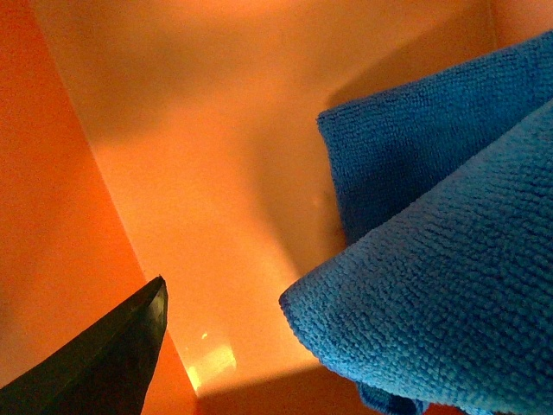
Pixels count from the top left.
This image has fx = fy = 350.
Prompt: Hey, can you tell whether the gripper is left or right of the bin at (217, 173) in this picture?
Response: Right.

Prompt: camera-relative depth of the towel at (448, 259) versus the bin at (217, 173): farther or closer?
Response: Closer.

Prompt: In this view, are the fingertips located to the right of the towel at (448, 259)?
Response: No.

